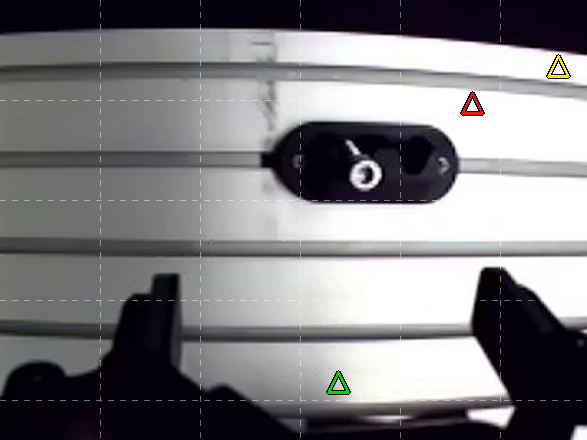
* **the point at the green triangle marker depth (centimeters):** 37.3
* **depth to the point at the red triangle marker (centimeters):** 36.5
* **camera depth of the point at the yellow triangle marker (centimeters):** 37.1
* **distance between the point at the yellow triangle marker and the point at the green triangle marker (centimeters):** 24.0
